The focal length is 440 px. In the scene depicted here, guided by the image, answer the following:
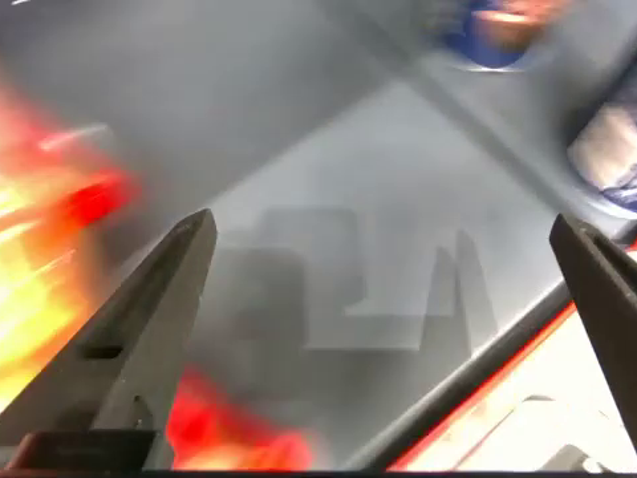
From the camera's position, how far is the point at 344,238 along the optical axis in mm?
211

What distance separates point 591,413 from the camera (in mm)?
180

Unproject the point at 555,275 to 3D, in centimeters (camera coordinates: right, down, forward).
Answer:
(10.9, 1.7, 19.6)

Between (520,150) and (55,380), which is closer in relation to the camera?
(55,380)

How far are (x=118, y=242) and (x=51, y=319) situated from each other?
0.295 ft

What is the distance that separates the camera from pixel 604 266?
0.322 feet

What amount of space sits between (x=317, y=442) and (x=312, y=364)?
3.1 cm

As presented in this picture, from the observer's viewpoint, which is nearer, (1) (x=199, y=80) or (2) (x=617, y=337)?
(2) (x=617, y=337)

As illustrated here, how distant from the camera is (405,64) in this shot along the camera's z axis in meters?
0.25

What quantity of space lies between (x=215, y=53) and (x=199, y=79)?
19 millimetres

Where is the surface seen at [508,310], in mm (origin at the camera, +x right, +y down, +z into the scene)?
(85, 32, 191)

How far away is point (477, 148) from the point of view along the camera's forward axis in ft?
0.74

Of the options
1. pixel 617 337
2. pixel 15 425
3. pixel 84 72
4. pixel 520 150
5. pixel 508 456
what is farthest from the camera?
pixel 84 72

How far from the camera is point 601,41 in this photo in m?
0.25

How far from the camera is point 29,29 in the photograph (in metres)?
0.27

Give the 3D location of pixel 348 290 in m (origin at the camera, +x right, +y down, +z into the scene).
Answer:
(0.014, 0.024, 0.201)

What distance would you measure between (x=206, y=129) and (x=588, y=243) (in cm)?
19.4

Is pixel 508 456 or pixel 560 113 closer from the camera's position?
pixel 508 456

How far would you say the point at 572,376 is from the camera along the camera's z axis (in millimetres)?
184

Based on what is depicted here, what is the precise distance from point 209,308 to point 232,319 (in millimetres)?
12

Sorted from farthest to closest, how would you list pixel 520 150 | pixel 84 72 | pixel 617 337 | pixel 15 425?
pixel 84 72, pixel 520 150, pixel 617 337, pixel 15 425

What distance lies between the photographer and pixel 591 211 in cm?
20.6

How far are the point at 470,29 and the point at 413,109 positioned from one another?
51 mm
